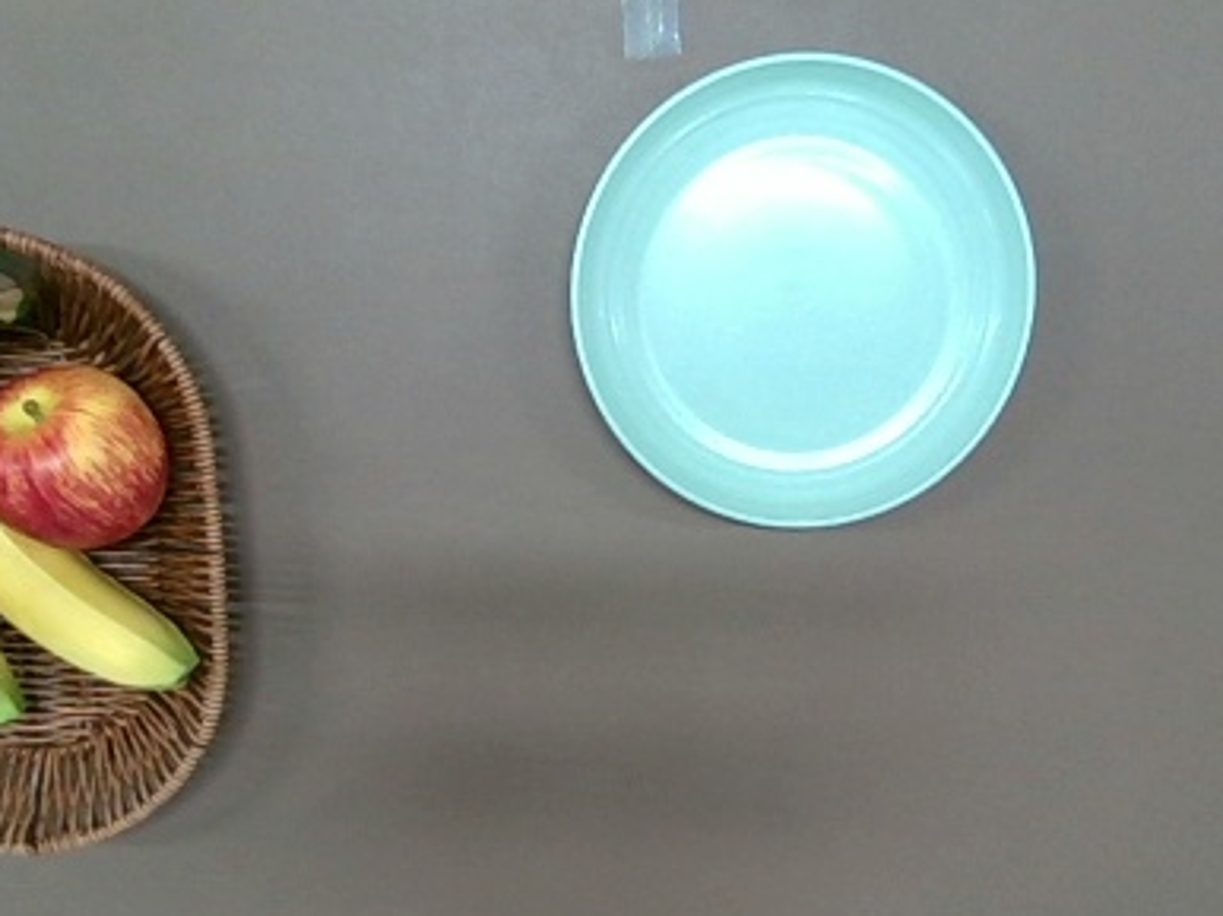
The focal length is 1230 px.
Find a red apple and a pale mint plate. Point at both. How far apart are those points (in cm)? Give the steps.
Red apple: at (68, 454), depth ≈ 48.7 cm
Pale mint plate: at (800, 283), depth ≈ 53.8 cm
Gap across the image ≈ 30.8 cm
Depth gap = 53.8 - 48.7 = 5.1 cm
Distance = sqrt(gap across the image^2 + depth gap^2) = sqrt(30.8^2 + 5.1^2) = 31.2 cm
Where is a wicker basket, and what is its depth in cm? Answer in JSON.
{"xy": [80, 759], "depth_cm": 56.9}
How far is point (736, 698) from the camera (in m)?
0.581
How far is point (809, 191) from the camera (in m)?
0.530
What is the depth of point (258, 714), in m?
0.580
